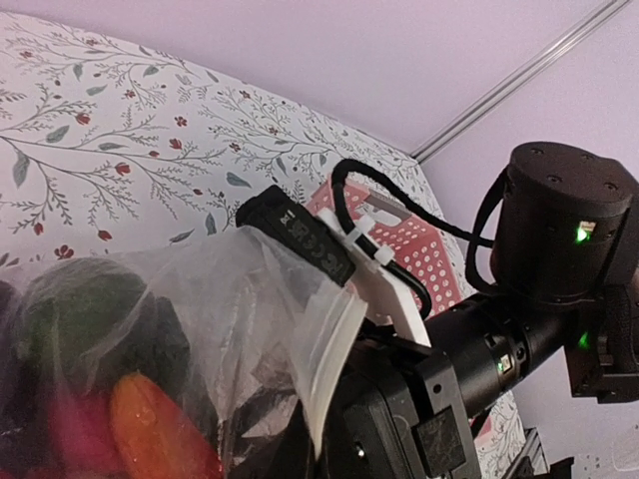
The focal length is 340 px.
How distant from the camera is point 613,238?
0.099m

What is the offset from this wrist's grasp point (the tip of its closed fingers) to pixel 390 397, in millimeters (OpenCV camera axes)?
(22, -2, 0)

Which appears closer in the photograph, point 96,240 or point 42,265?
point 42,265

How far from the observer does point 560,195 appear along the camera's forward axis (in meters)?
0.100

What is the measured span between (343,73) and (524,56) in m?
0.450

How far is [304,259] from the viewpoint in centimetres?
12.3

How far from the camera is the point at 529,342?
134mm

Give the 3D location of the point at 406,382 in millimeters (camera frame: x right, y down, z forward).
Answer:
(30, 49, 103)

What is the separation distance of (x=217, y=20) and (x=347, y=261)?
437mm

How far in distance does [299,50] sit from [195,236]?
1.177 feet

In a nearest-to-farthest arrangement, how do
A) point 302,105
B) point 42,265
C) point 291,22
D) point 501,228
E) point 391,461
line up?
point 391,461
point 501,228
point 42,265
point 291,22
point 302,105

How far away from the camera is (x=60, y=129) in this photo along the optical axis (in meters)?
0.249

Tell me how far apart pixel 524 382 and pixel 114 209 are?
2.672 feet

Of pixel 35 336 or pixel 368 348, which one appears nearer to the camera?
pixel 368 348

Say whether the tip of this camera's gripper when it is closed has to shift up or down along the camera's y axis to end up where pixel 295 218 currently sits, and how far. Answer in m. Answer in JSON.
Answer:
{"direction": "up", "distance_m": 0.058}

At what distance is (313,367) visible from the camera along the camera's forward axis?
0.083 meters

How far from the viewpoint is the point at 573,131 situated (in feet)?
1.883

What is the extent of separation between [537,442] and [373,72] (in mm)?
853

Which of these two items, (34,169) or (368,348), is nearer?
(368,348)

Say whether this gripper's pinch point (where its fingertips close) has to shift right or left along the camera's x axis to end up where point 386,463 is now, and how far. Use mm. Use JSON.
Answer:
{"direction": "right", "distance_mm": 22}

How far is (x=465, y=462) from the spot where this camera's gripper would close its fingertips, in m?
0.062

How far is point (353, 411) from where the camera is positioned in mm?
92

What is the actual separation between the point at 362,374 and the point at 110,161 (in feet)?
0.958

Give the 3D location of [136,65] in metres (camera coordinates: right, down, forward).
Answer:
(-0.228, -0.215, 0.354)

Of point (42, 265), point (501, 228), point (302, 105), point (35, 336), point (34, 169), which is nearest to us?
point (501, 228)

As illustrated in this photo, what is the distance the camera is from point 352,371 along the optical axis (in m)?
0.111

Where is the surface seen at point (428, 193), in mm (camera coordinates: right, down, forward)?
(259, -96, 753)
